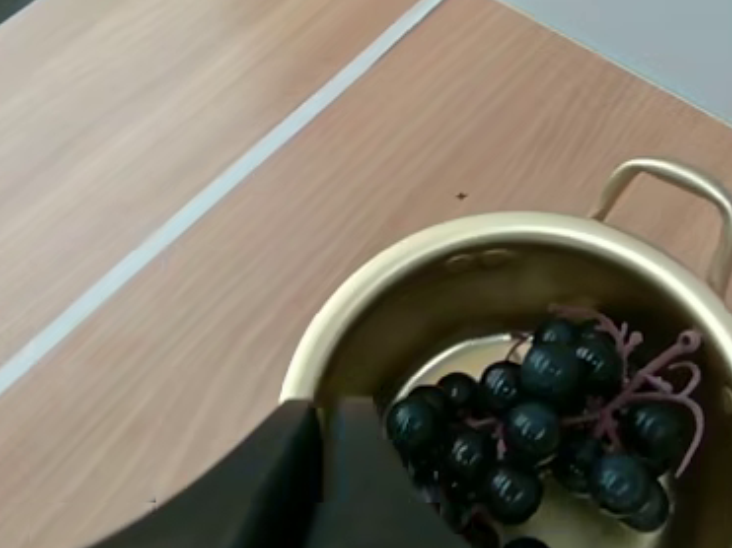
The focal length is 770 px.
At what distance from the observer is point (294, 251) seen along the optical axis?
381 mm

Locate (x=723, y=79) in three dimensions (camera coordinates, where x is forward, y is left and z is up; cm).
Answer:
(34.8, -17.0, 9.2)

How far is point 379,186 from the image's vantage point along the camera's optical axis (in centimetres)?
38.9

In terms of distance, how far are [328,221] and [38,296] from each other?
0.496 feet

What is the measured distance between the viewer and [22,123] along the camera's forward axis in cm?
45.6

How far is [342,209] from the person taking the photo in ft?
1.269

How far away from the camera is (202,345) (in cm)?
36.6

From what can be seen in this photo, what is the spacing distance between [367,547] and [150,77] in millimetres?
428

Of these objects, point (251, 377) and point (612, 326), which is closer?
point (612, 326)

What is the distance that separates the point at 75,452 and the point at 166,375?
50 millimetres

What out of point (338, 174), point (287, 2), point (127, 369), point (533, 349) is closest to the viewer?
point (533, 349)

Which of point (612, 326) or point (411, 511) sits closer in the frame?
point (411, 511)

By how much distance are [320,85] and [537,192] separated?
0.140m

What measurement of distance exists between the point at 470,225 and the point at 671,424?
0.325ft

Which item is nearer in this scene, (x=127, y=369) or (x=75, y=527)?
(x=75, y=527)

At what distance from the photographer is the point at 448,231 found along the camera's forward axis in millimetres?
287

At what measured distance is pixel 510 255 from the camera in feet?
0.945

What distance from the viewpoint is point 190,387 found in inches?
14.05

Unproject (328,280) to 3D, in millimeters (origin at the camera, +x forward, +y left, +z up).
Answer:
(369, 17, -3)

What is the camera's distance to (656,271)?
0.263 metres

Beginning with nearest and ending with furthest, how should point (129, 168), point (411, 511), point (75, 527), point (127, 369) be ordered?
point (411, 511) < point (75, 527) < point (127, 369) < point (129, 168)

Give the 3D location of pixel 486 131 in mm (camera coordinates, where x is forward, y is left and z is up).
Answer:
(393, -63, 75)

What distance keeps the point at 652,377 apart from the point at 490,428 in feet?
0.195
